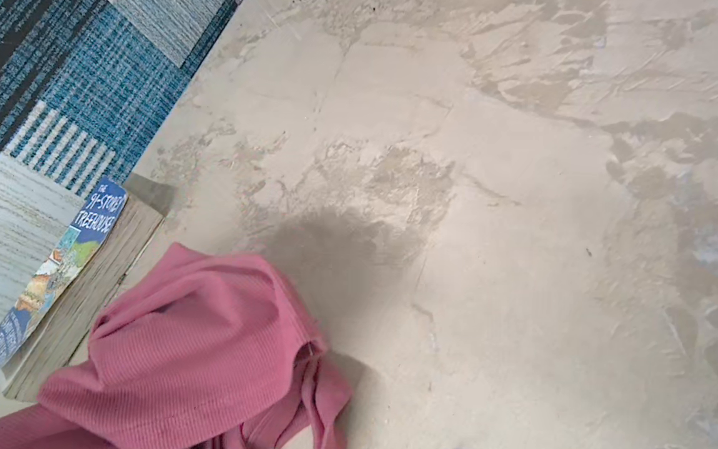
Q: Could you estimate how far the book located at (70, 265) is from the camera? I need it in inches.
A: 18.9
Q: depth of the spot at (48, 425)
I need it in inches.
A: 9.7
Q: which one closer to camera, the spot at (52, 424) or the spot at (540, 138)?
A: spot at (52, 424)
Q: Can you tell how far the spot at (519, 136) is from the camera? I need it in inches.
A: 11.9
Q: Tell me the distance from the camera to the spot at (150, 151). I need it in inches.
A: 22.6
Q: Please report the distance between the lens and the spot at (420, 433). I need it in inches.
A: 10.0
Q: In the actual world, the book located at (70, 265) is how far from the spot at (52, 424)? I need it in inches.
A: 10.7
Q: The spot at (496, 303) — depth? I need it in inches.
A: 10.3
